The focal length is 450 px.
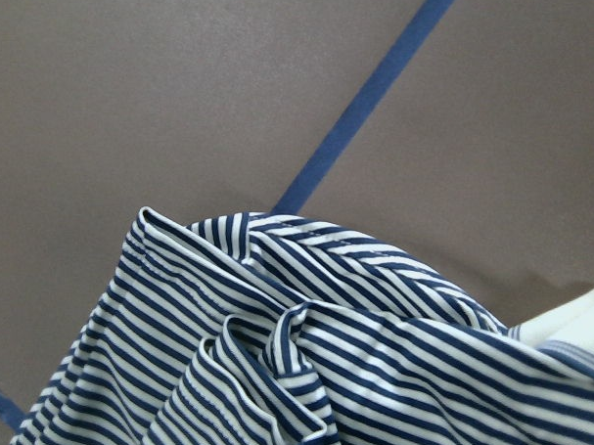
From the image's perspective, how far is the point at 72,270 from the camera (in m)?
0.211

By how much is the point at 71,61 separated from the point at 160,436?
0.585 feet

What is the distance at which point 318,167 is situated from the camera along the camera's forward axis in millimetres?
196

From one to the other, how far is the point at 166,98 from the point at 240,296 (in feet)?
0.328

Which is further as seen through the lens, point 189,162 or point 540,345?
point 189,162

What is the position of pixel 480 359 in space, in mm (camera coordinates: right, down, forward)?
(63, 47, 155)

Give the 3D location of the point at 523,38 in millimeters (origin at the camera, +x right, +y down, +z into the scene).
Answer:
(93, -76, 186)

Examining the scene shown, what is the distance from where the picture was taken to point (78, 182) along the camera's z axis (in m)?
0.214

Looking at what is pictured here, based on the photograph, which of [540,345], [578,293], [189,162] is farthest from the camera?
[189,162]

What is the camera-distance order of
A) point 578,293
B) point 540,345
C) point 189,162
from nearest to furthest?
1. point 540,345
2. point 578,293
3. point 189,162

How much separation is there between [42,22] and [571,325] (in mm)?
267

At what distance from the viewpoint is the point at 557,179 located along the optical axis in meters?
0.180

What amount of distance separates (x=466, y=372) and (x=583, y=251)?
0.229ft

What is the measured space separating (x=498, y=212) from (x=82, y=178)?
0.186 m

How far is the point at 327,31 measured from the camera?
0.656 ft

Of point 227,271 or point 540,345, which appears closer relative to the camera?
point 540,345

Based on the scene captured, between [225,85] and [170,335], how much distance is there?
113 mm

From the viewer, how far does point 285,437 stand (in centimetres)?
15.5

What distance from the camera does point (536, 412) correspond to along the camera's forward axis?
0.488ft

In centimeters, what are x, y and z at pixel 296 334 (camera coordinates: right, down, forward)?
(0.0, 4.3, 17.2)

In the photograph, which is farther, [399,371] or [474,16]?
[474,16]

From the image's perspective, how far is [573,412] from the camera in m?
0.144

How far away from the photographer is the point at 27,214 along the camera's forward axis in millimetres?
217
